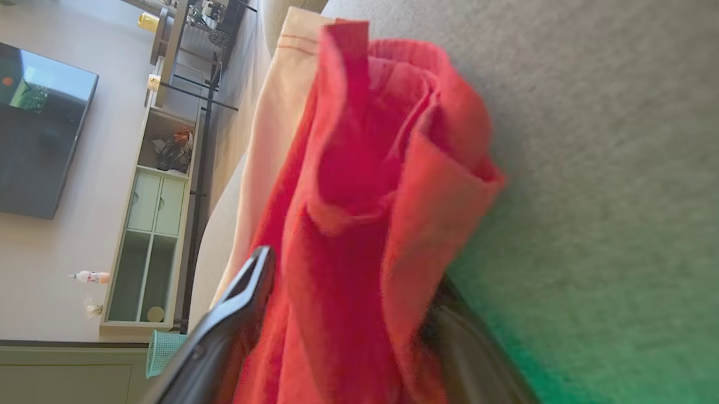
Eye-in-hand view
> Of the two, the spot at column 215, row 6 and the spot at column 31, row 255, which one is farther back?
The spot at column 215, row 6
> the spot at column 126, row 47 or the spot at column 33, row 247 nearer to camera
The spot at column 33, row 247
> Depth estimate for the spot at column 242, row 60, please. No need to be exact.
Roughly 2.1 meters
